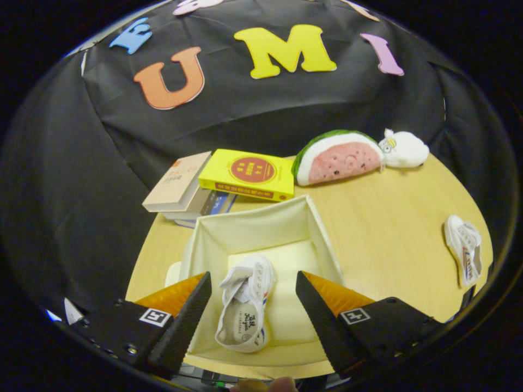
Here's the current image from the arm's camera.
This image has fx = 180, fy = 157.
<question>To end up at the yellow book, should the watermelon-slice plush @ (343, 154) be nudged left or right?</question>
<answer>left</answer>
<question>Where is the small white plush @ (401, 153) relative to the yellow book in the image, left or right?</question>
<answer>right</answer>
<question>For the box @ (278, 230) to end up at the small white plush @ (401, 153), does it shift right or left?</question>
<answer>right</answer>
